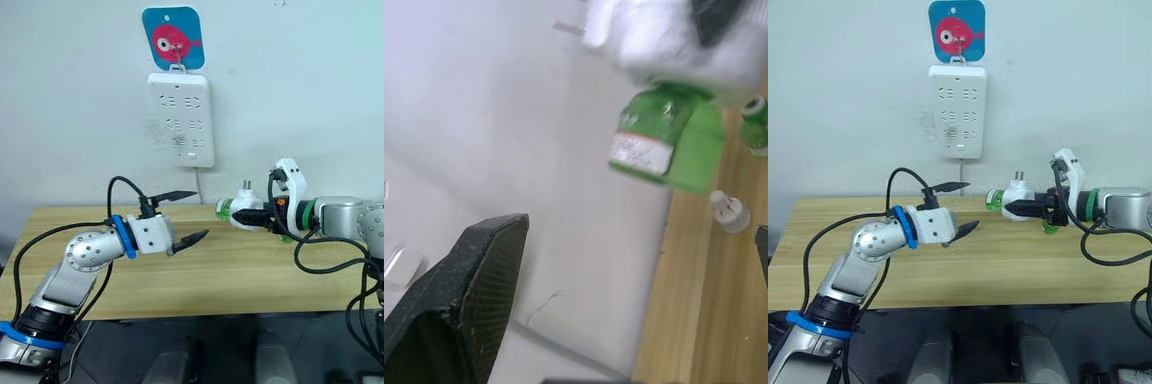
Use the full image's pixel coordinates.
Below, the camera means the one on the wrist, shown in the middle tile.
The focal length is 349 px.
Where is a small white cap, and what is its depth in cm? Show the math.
Location: (727, 212)
Edge pixels: (716, 221), (739, 200)
Span in the image = √((739 − 716)² + (221 − 200)²) = 31 px
True span ≈ 2.8 cm
Distance from the camera = focal length × true span / span in the image = 349 × 2.8 / 31 = 31.5 cm
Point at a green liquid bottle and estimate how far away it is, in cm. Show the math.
Location: (669, 142)
Edge pixels: (619, 118), (721, 148)
Span in the image = √((721 − 619)² + (148 − 118)²) = 106 px
True span ≈ 4.6 cm
Distance from the camera = focal length × true span / span in the image = 349 × 4.6 / 106 = 15.1 cm
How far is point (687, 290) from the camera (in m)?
0.32
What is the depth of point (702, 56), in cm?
12.4
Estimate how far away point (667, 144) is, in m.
0.14
